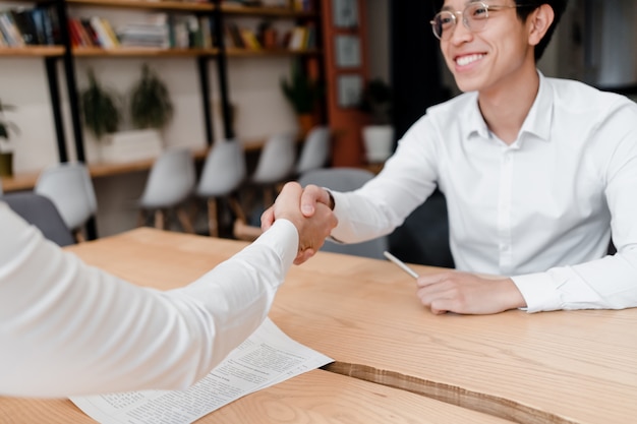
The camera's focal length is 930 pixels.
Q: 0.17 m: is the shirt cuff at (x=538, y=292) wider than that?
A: no
